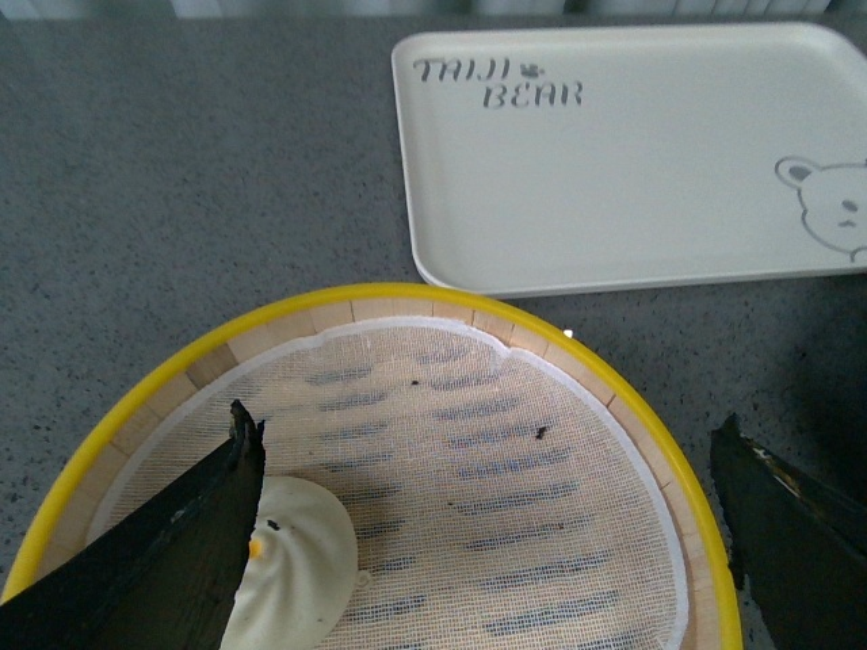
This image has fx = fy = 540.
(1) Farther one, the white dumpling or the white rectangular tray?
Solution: The white rectangular tray
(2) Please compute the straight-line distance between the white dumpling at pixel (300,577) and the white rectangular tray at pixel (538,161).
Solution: 0.295 meters
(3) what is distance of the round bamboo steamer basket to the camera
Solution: 0.166 meters
